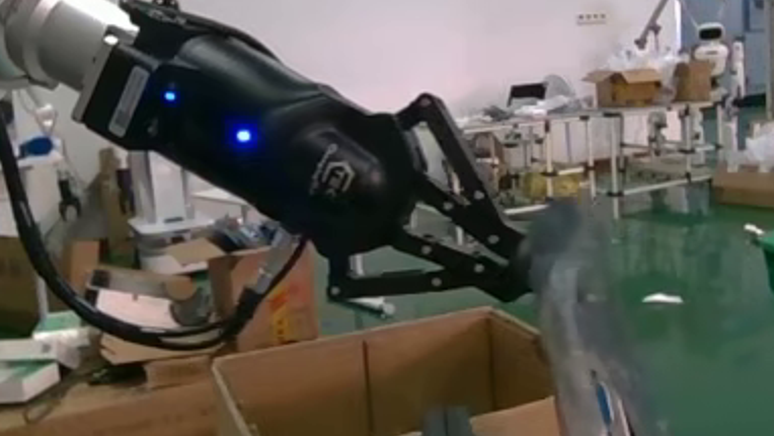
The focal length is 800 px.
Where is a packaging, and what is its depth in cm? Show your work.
Pixel: (629, 88)
Edge pixels: (596, 88), (659, 88)
Apparent span = 659 - 596 = 63 px
Physical span ~ 39.1 cm
Depth = focal length * physical span / apparent span = 800 * 39.1 / 63 = 496.5 cm
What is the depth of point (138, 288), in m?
2.243
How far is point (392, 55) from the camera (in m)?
5.713
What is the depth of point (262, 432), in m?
0.760
